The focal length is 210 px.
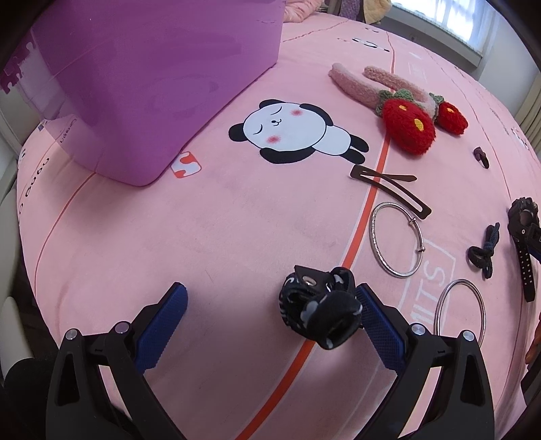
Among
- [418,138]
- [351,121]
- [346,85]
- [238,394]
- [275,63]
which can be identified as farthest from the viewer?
[275,63]

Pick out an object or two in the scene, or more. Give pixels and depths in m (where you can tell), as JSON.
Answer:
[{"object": "brown hair clip", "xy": [389, 189], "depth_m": 0.138}, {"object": "dark hair tie", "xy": [484, 254]}, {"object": "purple box", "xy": [152, 84], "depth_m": 0.092}, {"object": "strawberry knit band", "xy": [409, 125]}, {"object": "watch", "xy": [522, 229]}]

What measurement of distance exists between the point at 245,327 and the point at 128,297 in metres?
0.079

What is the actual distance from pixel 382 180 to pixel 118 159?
0.658 feet

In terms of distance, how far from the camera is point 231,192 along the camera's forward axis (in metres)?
0.141

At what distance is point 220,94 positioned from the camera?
17.1cm

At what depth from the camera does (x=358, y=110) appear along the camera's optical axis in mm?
191

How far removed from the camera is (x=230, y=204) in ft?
0.449

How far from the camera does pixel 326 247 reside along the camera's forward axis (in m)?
0.122

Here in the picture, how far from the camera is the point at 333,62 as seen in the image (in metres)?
0.275

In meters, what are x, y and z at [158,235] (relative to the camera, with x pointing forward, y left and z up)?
(0.126, 0.077, -0.006)

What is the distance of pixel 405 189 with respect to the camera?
0.451 ft

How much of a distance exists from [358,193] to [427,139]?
0.315 feet

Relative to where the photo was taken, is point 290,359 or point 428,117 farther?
point 428,117

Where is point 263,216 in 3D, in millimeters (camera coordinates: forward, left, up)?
(132, 5, 6)

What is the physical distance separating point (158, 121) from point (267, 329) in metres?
0.152

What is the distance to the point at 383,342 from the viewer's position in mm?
70
